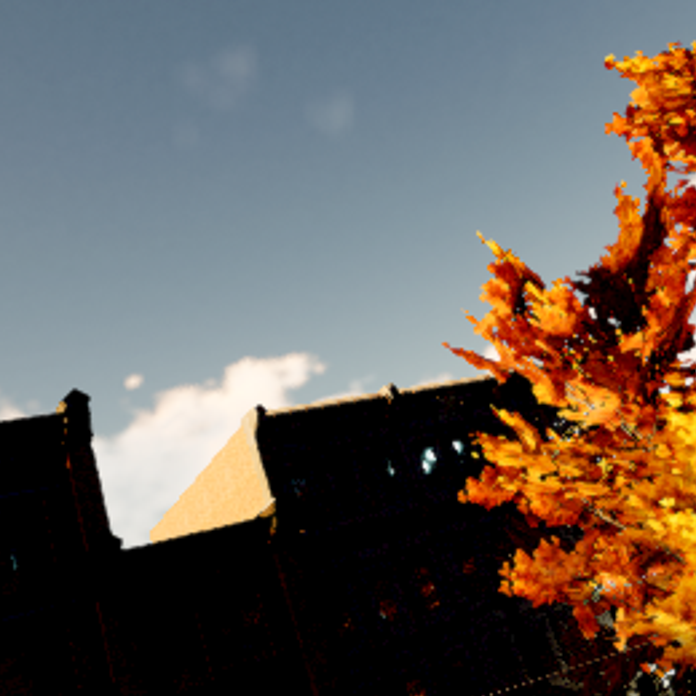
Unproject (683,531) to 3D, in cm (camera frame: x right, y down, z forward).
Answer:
(353, 186, 887)

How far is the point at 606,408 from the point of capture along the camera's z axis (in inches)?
404

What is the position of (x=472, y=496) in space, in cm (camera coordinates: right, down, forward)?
(180, 200, 1206)

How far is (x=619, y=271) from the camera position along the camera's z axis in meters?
11.0

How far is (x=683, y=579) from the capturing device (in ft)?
30.1

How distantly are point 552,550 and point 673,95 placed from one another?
11326mm

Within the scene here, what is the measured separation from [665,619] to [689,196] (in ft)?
30.1

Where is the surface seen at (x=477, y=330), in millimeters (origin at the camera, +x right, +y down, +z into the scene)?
(1804, -291, 11477)

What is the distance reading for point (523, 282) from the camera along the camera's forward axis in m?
11.5

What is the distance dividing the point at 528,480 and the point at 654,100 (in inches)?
410

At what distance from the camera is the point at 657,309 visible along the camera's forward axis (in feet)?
30.0

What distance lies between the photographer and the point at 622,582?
1018cm

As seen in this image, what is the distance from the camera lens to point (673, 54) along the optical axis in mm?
15991

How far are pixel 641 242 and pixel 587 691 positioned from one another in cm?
1766

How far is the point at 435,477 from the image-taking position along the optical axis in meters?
29.8

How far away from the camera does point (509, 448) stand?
1209 centimetres
